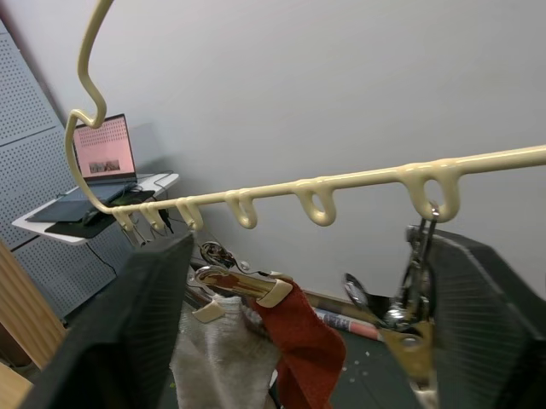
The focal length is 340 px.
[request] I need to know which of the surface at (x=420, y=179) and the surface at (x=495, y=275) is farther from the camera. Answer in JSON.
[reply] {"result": "surface at (x=420, y=179)"}
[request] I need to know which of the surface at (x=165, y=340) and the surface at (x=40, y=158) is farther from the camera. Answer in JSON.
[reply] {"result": "surface at (x=40, y=158)"}
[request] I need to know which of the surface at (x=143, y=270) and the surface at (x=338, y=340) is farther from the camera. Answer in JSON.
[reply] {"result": "surface at (x=338, y=340)"}
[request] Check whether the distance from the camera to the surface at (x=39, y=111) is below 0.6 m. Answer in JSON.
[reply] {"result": false}
